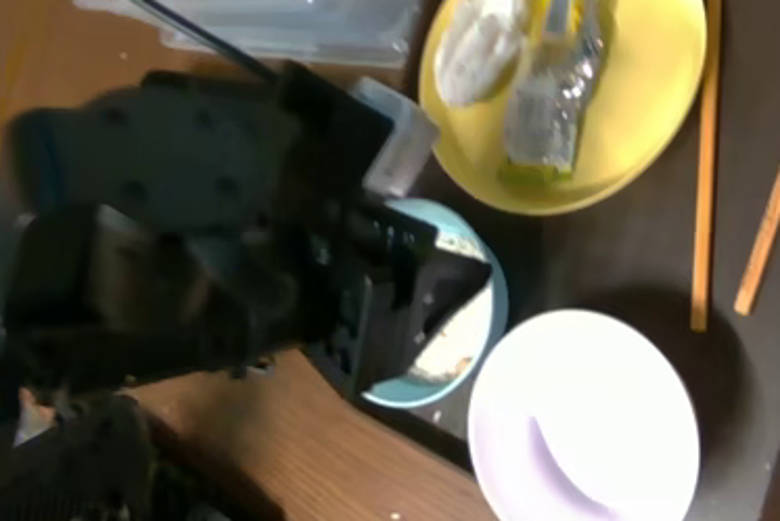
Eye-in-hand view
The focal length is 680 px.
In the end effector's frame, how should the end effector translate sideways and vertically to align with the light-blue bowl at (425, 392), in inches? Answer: Left 1.1 in / down 7.8 in.
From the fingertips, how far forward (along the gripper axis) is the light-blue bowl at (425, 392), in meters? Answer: 0.250 m.
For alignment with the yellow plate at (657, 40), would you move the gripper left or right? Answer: Right.
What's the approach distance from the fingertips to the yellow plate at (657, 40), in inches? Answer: 12.2 in.
